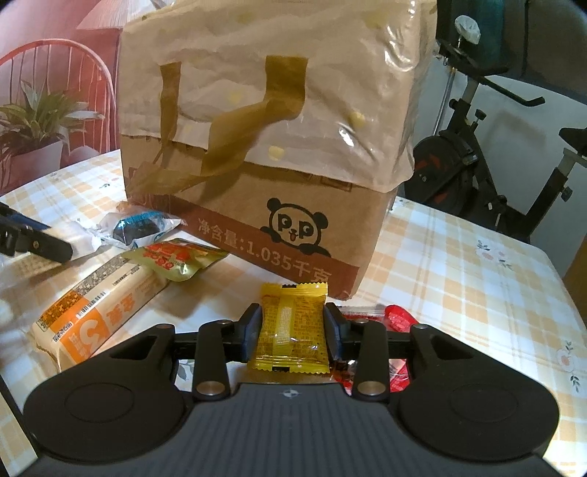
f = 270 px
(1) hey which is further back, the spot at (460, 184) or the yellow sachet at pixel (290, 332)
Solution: The spot at (460, 184) is deeper.
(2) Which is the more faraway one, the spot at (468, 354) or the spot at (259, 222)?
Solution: The spot at (259, 222), I'd say.
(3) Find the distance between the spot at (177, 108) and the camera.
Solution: I'd say 18.9 cm.
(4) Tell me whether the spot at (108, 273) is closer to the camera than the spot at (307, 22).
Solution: No.
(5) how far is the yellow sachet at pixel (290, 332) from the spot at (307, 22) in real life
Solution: Close to 17.0 cm.
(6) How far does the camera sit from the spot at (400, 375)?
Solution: 13.5 cm or so.
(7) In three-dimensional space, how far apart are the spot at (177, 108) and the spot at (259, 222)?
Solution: Roughly 11.7 cm in a straight line.
